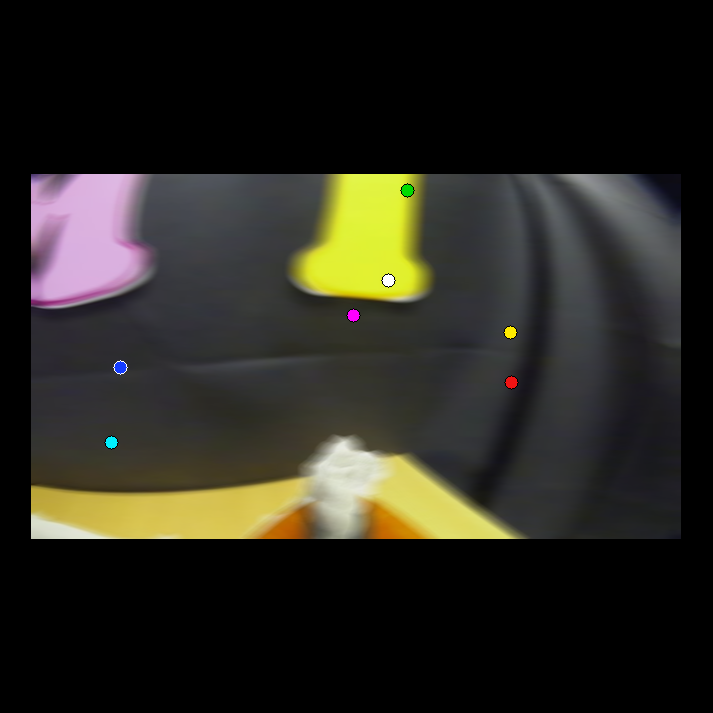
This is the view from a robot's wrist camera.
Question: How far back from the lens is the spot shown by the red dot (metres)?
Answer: 0.545 meters

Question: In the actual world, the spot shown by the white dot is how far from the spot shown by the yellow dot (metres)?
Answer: 0.318 meters

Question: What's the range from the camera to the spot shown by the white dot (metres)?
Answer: 0.305 meters

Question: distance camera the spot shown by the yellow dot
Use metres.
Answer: 0.470 meters

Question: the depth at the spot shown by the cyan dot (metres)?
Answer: 0.209 meters

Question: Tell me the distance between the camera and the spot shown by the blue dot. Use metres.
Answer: 0.195 meters

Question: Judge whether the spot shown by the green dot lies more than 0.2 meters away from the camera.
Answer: yes

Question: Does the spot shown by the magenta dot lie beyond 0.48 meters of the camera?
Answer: no

